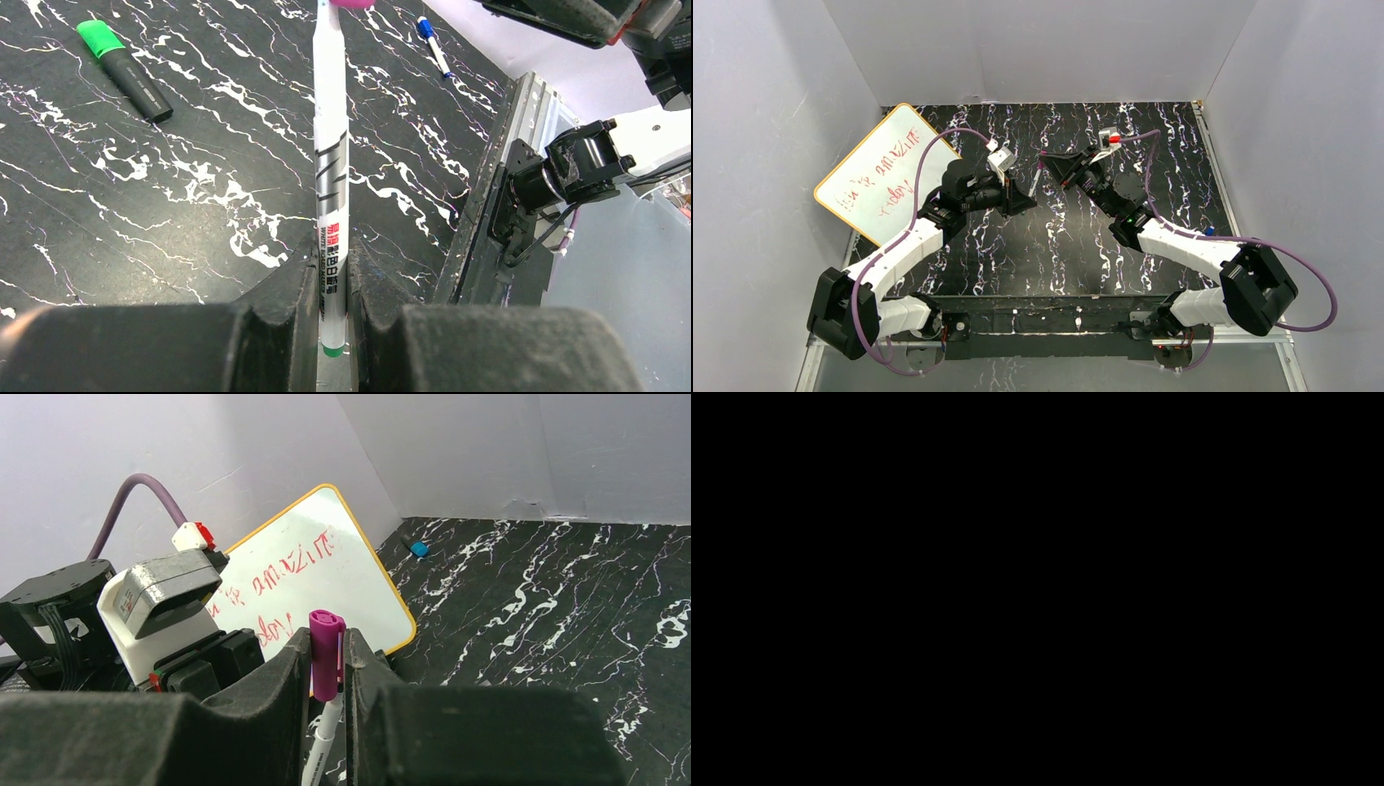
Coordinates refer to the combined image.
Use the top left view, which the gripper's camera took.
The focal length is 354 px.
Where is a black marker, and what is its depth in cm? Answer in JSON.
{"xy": [131, 75], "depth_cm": 32.0}
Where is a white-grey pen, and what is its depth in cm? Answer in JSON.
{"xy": [329, 156], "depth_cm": 9.8}
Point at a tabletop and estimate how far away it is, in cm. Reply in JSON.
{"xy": [187, 212], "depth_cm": 31.2}
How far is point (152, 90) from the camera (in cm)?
32.4
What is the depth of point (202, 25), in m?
0.39
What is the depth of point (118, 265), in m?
0.28
